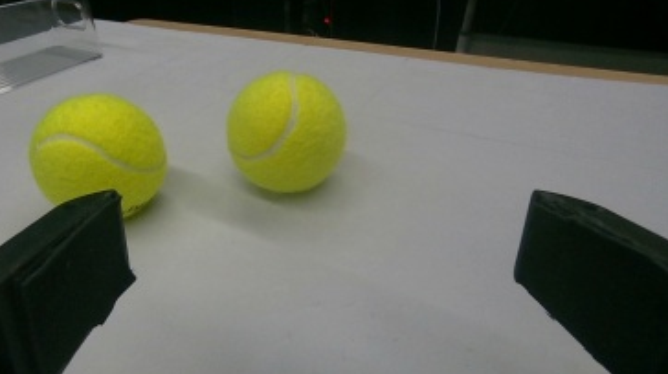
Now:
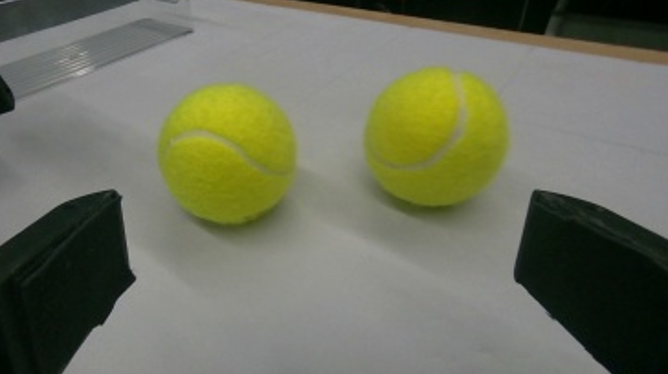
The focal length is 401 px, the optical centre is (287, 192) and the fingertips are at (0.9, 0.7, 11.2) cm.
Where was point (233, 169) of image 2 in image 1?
[94, 167]
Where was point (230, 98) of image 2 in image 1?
[91, 104]
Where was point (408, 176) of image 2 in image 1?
[258, 165]
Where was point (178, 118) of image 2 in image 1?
[43, 124]
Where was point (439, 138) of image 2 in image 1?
[277, 129]
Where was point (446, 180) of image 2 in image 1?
[288, 165]
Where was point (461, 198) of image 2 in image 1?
[311, 183]
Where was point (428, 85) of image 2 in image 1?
[268, 85]
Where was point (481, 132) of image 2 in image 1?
[312, 122]
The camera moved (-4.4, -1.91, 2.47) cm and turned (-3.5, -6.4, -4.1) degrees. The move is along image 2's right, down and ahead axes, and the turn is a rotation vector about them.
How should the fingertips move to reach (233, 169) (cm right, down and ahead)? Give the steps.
In image 1: (94, 167)
Lens distortion: small
With the camera's turn undone = (94, 167) rotated by (3.5, 6.4, 4.1) degrees = (148, 132)
Parallax in x = 148 - 233 = -85 px
Pixels from centre = 148 - 287 = -139 px
Depth = (focal length × move right - pixels from centre × move ahead) / parallax = (401 × (-4.4) - (-139) × 2.47) / (-85) = (-1764.4 - (-343.33)) / (-85) = -1421.07 / (-85) = 16.7 cm
Right of the camera = (x - centre x) × depth / focal length = (233 - 287) × 16.7 / 401 = -2.2 cm
Down from the camera = (y - centre y) × depth / focal length = (169 - 192) × 16.7 / 401 = -1.0 cm
Offset = (right, down, depth) - fingertips = (-2.2, -1.0, 16.7) - (0.9, 0.7, 11.2) = (-3.1, -1.7, 5.5) cm
Between the fingers? no
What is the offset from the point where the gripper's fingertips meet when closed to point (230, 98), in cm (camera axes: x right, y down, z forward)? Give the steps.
In image 1: (91, 104)
Lens distortion: small
With the camera's turn undone = (91, 104) rotated by (3.5, 6.4, 4.1) degrees = (148, 71)
Parallax in x = 148 - 230 = -82 px
Pixels from centre = 148 - 287 = -139 px
Depth = (focal length × move right - pixels from centre × move ahead) / parallax = (401 × (-4.4) - (-139) × 2.47) / (-82) = (-1764.4 - (-343.33)) / (-82) = -1421.07 / (-82) = 17.3 cm
Right of the camera = (x - centre x) × depth / focal length = (230 - 287) × 17.3 / 401 = -2.5 cm
Down from the camera = (y - centre y) × depth / focal length = (98 - 192) × 17.3 / 401 = -4.1 cm
Offset = (right, down, depth) - fingertips = (-2.5, -4.1, 17.3) - (0.9, 0.7, 11.2) = (-3.4, -4.8, 6.1) cm
Between the fingers? no
